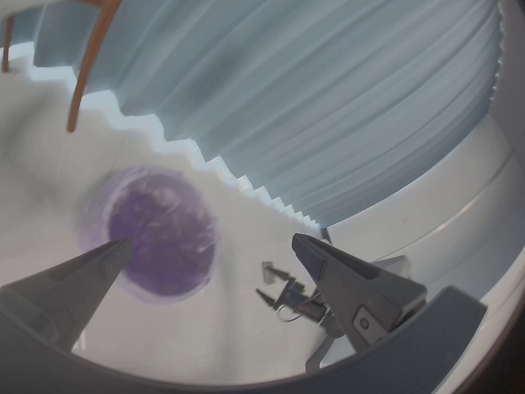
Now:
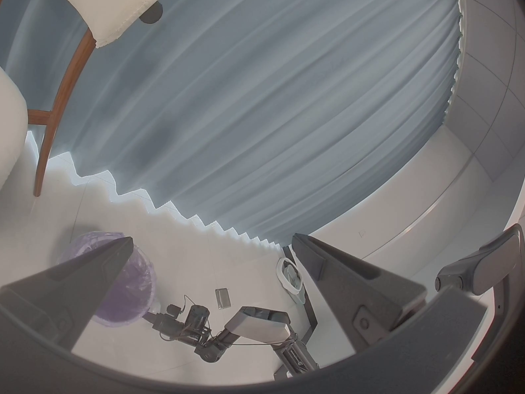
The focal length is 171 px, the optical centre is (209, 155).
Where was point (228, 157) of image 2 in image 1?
[297, 99]
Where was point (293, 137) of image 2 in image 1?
[364, 86]
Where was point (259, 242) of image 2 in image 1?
[301, 218]
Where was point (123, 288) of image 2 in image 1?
[173, 245]
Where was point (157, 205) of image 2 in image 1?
[205, 159]
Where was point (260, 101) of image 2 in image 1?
[333, 38]
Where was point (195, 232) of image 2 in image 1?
[242, 197]
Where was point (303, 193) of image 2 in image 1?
[359, 163]
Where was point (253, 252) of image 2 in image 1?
[295, 228]
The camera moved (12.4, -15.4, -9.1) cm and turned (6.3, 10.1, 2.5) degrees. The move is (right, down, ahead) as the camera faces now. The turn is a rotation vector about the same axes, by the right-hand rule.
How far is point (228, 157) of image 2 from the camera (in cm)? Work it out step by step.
Match in image 1: (297, 99)
Lens distortion: too large to triangulate
Depth by eye ~ 70.7 cm
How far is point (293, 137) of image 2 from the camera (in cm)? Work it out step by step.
Match in image 1: (364, 86)
Lens distortion: too large to triangulate
Depth by eye ~ 73.1 cm
